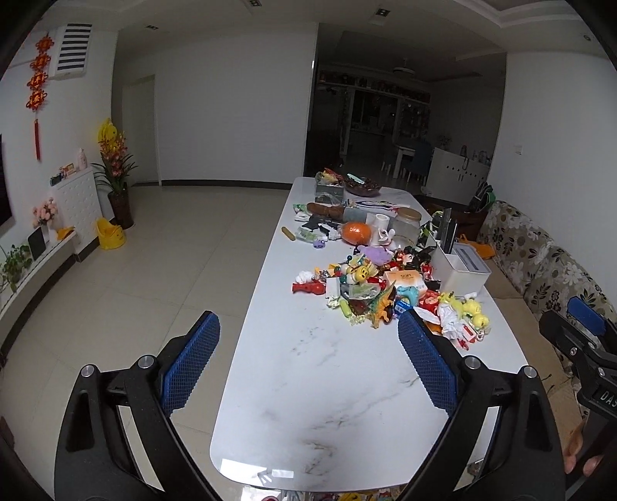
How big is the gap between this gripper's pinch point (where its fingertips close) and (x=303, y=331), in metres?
0.41

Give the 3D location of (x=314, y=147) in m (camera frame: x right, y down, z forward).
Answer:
(0.058, -1.543, 3.335)

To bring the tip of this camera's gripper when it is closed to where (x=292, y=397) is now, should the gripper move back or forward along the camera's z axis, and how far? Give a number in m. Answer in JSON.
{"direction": "forward", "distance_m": 0.246}

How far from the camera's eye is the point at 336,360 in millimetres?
456

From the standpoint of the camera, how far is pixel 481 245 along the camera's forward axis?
1639 millimetres

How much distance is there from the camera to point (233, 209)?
107.84 inches

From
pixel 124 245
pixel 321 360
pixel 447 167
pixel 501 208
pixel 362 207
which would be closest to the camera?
pixel 321 360

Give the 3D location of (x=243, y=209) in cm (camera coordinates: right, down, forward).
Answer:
(-82.1, -49.8, 276.8)

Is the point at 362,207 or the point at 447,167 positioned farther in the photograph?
the point at 447,167

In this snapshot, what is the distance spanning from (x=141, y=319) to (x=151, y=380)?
1656 millimetres

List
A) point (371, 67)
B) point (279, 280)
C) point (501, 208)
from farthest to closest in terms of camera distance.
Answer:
1. point (371, 67)
2. point (501, 208)
3. point (279, 280)

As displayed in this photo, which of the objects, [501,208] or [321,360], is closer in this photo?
[321,360]

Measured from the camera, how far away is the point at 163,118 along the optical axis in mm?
2693

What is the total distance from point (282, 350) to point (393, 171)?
17.300ft

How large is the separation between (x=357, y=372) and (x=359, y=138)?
21.725 ft

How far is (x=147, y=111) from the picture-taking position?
2610mm

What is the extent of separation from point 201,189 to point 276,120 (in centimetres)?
152.9

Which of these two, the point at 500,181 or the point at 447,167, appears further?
the point at 447,167

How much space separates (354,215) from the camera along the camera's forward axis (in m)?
0.90

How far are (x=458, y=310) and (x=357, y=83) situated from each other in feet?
21.93

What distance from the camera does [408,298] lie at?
1.859 feet

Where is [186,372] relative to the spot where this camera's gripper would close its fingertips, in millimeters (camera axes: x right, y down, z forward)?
(-51, 16, -51)

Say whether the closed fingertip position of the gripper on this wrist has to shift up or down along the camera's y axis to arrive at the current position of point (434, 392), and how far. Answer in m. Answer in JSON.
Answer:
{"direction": "down", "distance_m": 0.023}

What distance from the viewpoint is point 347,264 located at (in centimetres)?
67.2

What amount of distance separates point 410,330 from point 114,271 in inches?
90.83

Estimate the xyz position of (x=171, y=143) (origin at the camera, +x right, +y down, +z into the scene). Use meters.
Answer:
(-2.155, -1.653, 2.934)

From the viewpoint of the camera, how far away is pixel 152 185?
11.034 feet
